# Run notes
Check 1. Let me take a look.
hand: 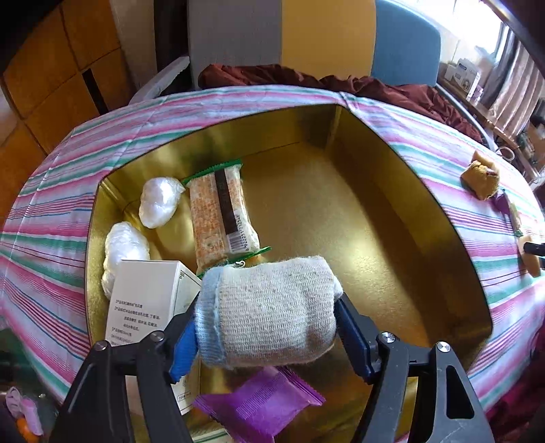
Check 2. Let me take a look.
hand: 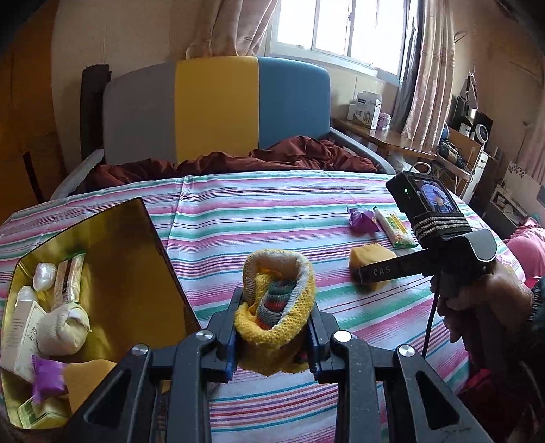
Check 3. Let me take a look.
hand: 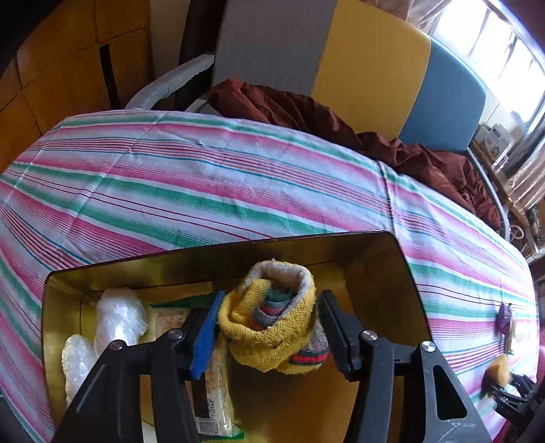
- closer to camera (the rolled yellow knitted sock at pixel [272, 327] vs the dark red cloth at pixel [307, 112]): The rolled yellow knitted sock.
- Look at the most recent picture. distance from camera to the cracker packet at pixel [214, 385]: 103mm.
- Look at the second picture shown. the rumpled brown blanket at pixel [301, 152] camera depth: 653mm.
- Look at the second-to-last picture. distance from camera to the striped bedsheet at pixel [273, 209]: 377mm.
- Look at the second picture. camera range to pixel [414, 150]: 958mm.
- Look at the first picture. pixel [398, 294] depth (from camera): 151mm.
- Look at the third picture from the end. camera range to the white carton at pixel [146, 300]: 100mm.
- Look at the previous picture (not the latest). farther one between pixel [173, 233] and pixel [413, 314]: Pixel [173, 233].
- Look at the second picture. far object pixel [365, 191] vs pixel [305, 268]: Pixel [365, 191].
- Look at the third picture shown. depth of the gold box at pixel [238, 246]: 120mm.
